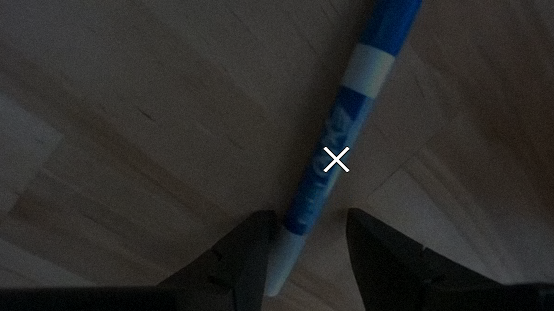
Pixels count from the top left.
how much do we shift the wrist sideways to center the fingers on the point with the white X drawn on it right by 0.6 centimeters
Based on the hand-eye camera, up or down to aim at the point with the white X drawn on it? up
